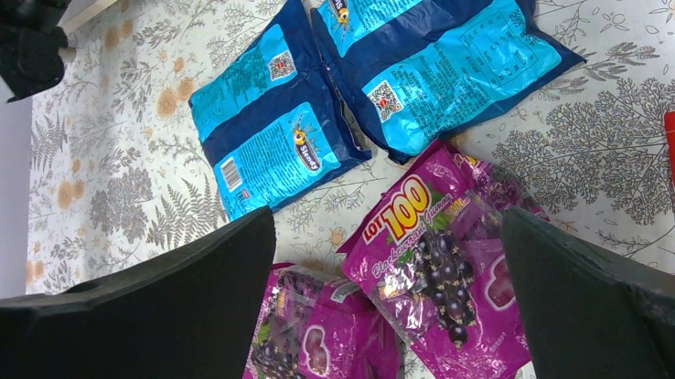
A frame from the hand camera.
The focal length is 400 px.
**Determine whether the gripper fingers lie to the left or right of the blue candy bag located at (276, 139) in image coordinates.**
Right

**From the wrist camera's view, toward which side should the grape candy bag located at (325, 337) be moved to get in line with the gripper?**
Right

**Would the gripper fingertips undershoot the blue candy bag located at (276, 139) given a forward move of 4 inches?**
Yep

